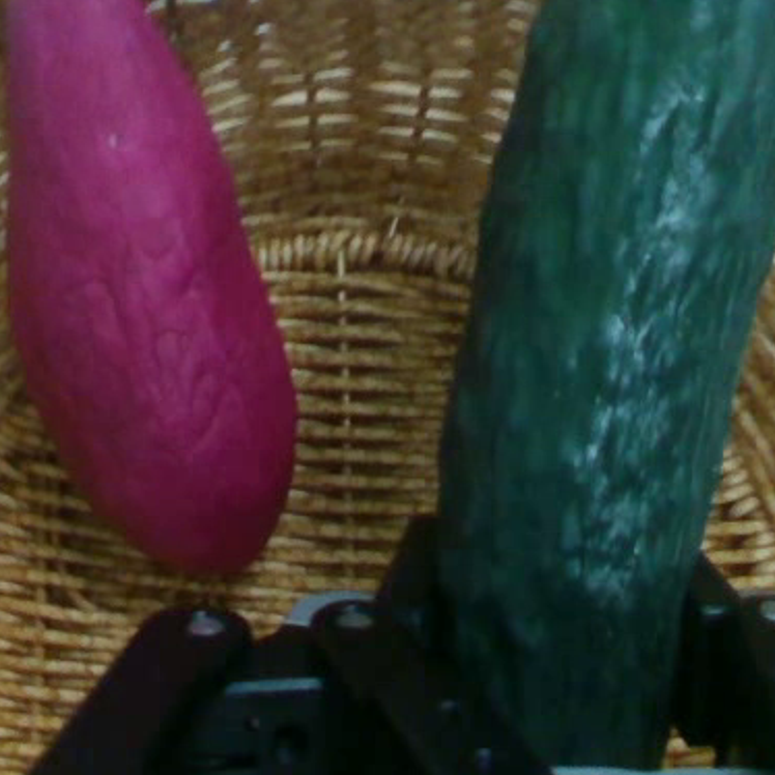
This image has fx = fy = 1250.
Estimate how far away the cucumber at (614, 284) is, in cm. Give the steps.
Physical size ~ 3.1 cm
Edge pixels: (479, 251), (753, 318)
Size in the image = sqrt((753 - 479)**2 + (318 - 251)**2) = 282 px
Distance from the camera = focal length * physical size / size in the image = 1250 * 3.1 / 282 = 13.7 cm
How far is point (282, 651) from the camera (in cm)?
13.7
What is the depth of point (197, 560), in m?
0.23
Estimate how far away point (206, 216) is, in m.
0.21
